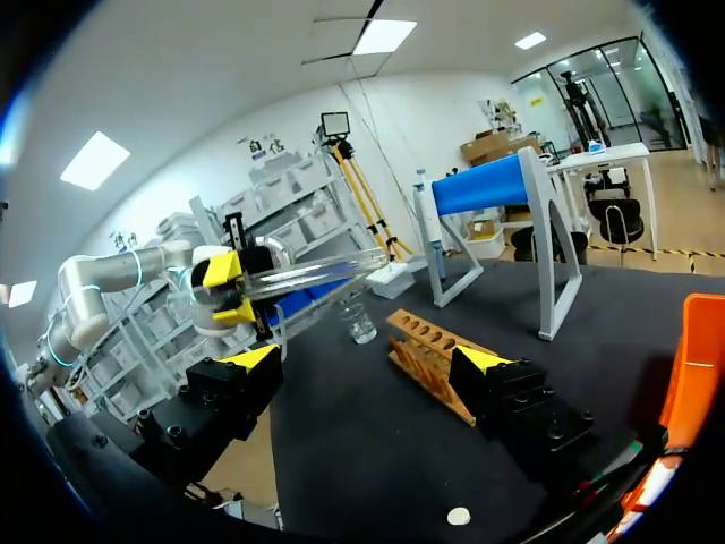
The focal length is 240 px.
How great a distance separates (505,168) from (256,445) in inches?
78.41

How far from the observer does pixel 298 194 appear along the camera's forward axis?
1834 millimetres

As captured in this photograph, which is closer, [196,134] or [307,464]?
[307,464]

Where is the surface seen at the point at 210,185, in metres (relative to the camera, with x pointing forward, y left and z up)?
(2.013, 1.648, 0.834)

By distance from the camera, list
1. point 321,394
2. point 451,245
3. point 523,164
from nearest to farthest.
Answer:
point 523,164 < point 321,394 < point 451,245

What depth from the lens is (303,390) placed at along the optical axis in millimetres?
489

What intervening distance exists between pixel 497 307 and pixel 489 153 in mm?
3229

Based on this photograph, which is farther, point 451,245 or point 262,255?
point 451,245

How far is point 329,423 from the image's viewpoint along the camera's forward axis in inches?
14.12

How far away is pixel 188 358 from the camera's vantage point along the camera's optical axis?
1502 mm

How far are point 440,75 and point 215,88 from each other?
3422 millimetres

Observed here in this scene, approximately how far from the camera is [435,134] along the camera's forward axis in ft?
9.64

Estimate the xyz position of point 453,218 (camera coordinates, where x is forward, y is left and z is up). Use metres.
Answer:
(2.974, -1.138, 0.616)

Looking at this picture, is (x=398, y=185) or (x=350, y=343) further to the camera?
(x=398, y=185)

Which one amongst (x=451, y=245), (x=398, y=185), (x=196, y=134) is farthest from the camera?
(x=451, y=245)

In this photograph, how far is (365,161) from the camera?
2.59m

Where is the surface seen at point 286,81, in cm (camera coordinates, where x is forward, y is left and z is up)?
(185.1, 85.3, 192.8)

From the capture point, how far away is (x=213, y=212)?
77.36 inches

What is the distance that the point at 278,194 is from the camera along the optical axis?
5.955 feet

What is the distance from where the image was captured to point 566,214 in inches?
53.30

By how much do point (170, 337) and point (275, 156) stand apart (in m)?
2.08

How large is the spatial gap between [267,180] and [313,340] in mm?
1551

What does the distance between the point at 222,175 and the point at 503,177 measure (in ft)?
8.51
